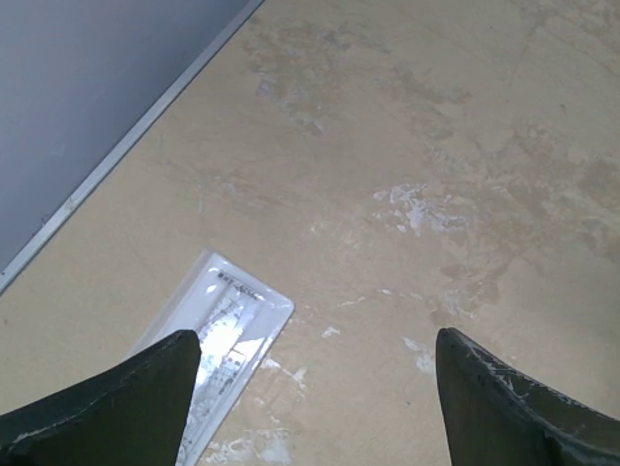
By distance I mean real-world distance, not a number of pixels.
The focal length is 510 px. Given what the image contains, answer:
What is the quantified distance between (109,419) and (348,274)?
0.299 meters

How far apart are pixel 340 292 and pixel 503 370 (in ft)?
0.899

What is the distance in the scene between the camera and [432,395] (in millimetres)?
348

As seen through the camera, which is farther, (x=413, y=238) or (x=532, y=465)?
(x=413, y=238)

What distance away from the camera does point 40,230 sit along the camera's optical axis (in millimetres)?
406

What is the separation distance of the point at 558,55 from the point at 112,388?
1.585 ft

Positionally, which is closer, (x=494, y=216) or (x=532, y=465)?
(x=532, y=465)

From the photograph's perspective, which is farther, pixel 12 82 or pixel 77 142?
pixel 77 142

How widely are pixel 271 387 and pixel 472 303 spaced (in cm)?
16.1

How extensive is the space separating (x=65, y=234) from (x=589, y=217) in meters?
0.413

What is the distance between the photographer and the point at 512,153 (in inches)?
16.37

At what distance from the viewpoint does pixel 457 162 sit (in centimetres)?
41.4

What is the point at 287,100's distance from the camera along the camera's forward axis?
1.433 feet

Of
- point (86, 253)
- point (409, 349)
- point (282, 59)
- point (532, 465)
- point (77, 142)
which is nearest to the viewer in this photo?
point (532, 465)

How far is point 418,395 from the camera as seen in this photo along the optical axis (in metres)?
0.348

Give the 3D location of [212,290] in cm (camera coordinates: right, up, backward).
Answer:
(-7.1, -4.2, -37.4)

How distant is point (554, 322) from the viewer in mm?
365

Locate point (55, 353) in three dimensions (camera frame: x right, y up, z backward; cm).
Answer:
(-18.0, -8.5, -36.3)

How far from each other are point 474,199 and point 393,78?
0.130 m

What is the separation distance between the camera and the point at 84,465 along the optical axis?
81 mm

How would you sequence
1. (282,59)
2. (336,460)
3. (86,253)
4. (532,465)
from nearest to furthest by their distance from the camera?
1. (532,465)
2. (336,460)
3. (86,253)
4. (282,59)

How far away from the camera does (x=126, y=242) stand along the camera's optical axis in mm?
393

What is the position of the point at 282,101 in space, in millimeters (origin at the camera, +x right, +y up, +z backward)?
(-23, 111, -436)
